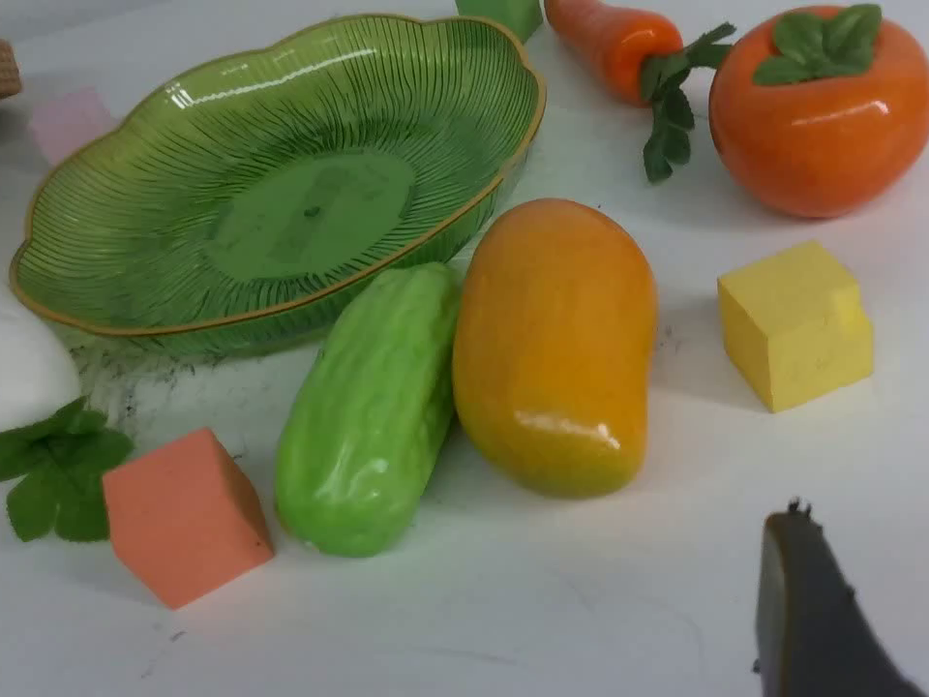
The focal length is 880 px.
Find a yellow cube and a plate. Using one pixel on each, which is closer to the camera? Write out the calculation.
Yellow cube: at (796, 327), depth ~ 25.8 cm
Plate: at (311, 167), depth ~ 45.9 cm
Comparison: 25.8 < 45.9
Answer: yellow cube
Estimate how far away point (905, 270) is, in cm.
31.3
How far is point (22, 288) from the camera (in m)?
0.363
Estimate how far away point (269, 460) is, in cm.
31.5
